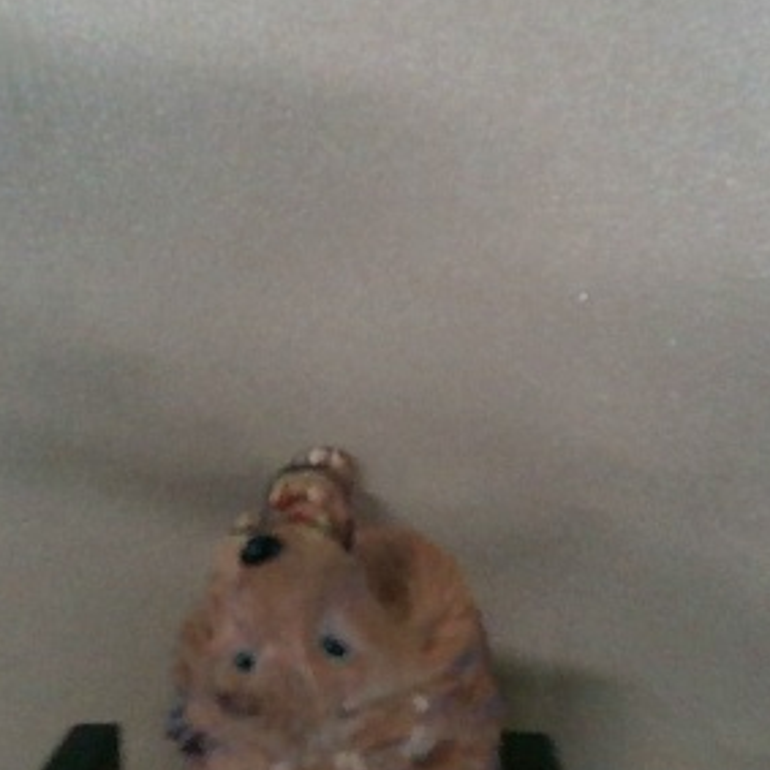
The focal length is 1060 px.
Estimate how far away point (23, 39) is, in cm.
14.3
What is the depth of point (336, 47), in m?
0.14
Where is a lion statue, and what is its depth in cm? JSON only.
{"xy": [319, 727], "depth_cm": 8.8}
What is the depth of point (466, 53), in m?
0.14
